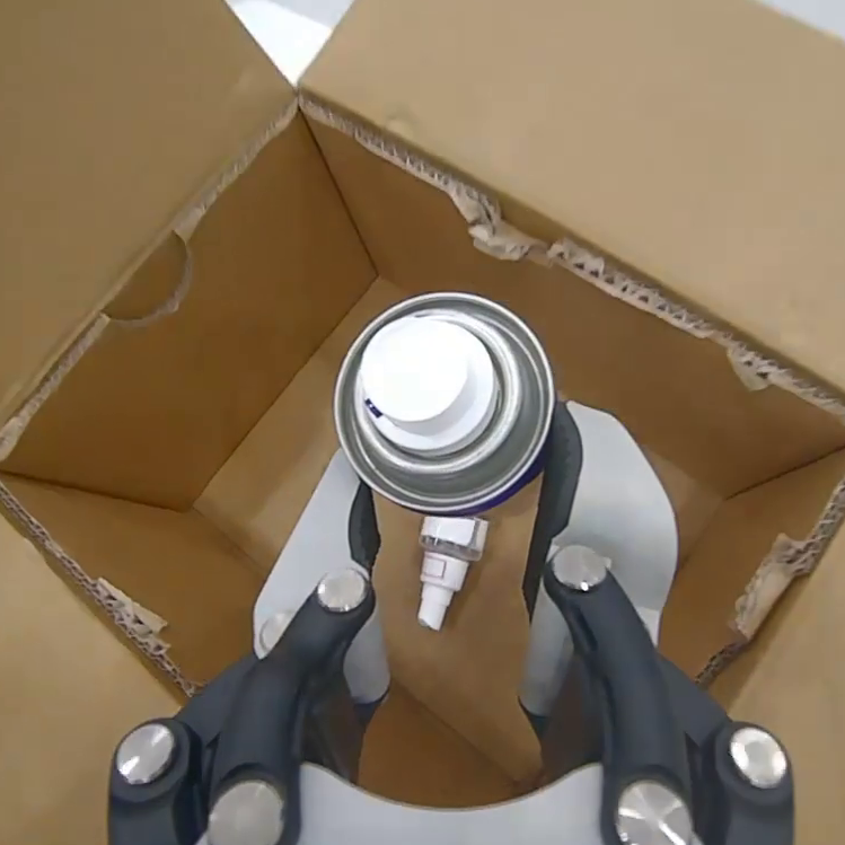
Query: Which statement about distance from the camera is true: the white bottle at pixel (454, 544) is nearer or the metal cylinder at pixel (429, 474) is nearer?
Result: The metal cylinder is nearer
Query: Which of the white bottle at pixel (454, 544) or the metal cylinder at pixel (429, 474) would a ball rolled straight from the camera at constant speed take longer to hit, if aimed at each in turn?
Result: The white bottle
